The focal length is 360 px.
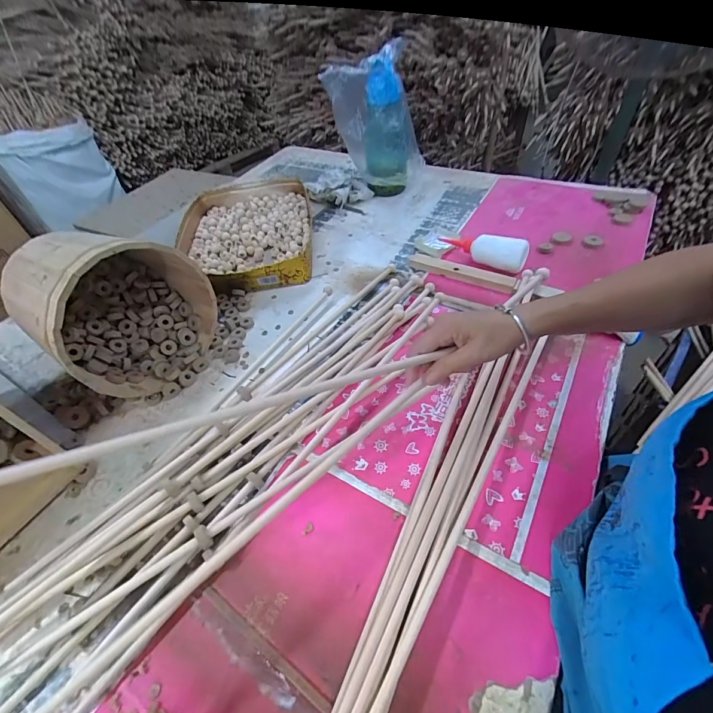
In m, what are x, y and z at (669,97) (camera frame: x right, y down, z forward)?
(0.928, -0.768, 1.082)

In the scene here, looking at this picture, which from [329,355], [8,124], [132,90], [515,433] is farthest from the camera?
[132,90]

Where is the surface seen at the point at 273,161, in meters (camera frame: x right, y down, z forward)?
(-0.270, -0.634, 1.187)

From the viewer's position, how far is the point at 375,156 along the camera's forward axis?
904 mm

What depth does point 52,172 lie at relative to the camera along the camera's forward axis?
5.715ft

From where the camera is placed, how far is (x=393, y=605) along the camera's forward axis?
1.197 feet

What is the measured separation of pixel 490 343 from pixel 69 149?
2.29 metres

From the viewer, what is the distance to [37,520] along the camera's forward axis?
472mm

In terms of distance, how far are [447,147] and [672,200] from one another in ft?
2.57

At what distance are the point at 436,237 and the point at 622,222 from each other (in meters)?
0.38

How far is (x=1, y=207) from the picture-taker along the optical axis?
161.6cm

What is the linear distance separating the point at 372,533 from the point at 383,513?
0.03 m

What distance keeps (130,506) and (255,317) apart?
371 millimetres

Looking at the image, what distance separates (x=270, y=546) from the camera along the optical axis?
42.1cm

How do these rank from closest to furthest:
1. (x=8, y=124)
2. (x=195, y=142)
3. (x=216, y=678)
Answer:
(x=216, y=678)
(x=8, y=124)
(x=195, y=142)

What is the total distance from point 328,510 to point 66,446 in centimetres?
40.8

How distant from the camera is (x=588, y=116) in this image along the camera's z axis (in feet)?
4.06

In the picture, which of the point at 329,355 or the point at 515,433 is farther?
the point at 329,355

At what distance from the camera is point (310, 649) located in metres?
0.36

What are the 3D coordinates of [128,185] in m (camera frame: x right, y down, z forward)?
(-1.318, -0.986, 2.105)

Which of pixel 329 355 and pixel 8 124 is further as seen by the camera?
pixel 8 124

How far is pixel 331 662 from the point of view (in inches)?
13.80
